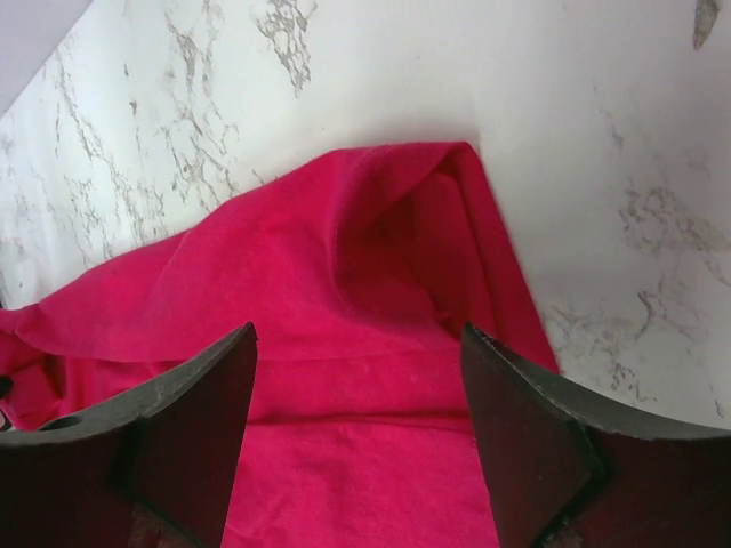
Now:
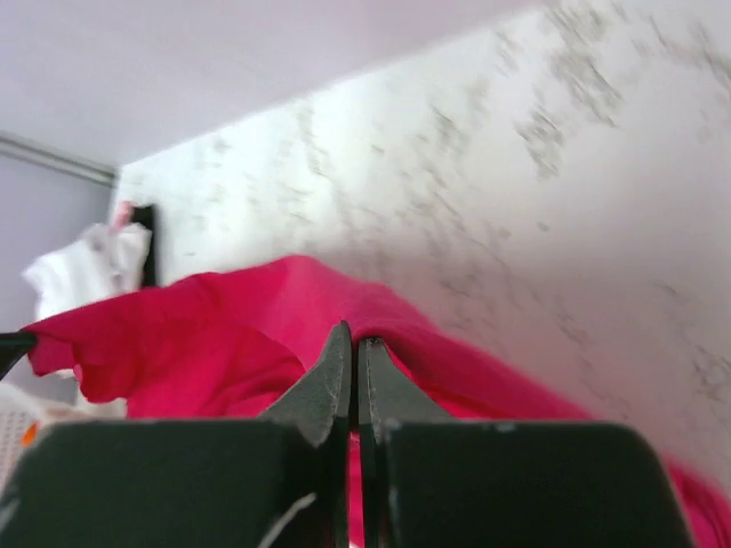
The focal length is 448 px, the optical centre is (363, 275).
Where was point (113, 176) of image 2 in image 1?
out of view
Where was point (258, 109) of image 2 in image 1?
[20, 86]
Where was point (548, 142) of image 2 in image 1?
[291, 30]
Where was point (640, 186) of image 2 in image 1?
[407, 65]
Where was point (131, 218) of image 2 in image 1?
out of view
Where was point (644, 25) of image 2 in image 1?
out of view
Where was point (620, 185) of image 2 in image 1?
[385, 71]
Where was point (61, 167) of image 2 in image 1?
out of view
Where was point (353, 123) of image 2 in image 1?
[104, 76]
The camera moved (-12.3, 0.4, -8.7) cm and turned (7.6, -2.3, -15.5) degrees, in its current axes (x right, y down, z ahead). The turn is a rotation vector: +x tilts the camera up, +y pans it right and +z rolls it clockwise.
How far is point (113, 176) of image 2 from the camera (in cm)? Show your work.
Match in image 1: out of view, so can't triangulate
Estimated depth: about 80.5 cm
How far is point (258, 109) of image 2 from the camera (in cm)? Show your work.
Match in image 1: (20, 86)
Lens distortion: small
Corrected for the turn = (20, 86) rotated by (-7.6, 2.3, 15.5) degrees = (115, 82)
Disparity in x = 115 - 258 = -143 px
Pixels from centre = 115 - 363 = -248 px
Depth = (focal length * move right - pixels from centre * move ahead) / disparity = (448 * (-12.3) - (-248) * (-8.7)) / (-143) = (-5510.4 - 2157.6) / (-143) = -7668 / (-143) = 53.6 cm
